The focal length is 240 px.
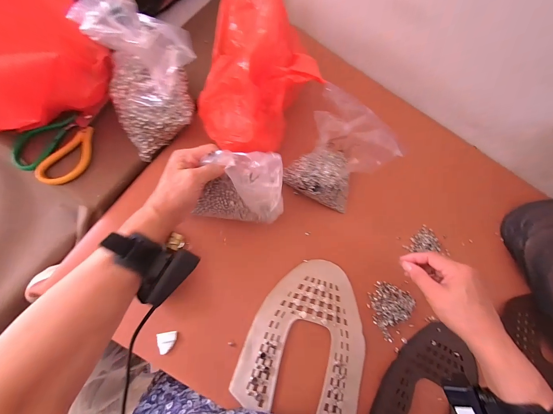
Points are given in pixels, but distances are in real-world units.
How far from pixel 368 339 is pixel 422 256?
0.193 meters

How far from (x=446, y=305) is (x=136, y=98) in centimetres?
50.1

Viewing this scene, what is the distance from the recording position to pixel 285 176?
43.4cm

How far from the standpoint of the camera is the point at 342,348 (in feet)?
1.318

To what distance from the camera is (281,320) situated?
0.396m

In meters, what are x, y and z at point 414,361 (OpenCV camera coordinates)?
(0.240, 0.270, 0.416)

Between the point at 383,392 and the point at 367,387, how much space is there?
0.087 feet

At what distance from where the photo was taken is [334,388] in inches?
15.12

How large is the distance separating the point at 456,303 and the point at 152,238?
349 mm

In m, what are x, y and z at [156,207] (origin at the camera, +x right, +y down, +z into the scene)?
(-0.133, 0.001, 0.265)

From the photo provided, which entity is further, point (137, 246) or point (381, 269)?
point (381, 269)

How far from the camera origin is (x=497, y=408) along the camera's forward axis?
24.6 centimetres

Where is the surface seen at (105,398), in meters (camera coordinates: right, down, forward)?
(-0.581, 0.651, 0.813)

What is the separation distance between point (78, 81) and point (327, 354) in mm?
555

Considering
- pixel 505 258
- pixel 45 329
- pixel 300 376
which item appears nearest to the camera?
pixel 45 329

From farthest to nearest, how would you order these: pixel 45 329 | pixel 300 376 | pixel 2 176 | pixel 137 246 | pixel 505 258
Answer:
pixel 505 258 > pixel 2 176 > pixel 300 376 > pixel 137 246 > pixel 45 329

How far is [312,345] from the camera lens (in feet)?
1.297

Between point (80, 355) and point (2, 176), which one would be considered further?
point (2, 176)

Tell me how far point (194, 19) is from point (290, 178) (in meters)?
0.388

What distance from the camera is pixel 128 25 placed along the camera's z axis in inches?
11.14

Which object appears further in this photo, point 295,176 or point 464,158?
point 464,158

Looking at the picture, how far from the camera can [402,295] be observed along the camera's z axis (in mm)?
443

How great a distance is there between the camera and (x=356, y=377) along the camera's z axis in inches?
15.58
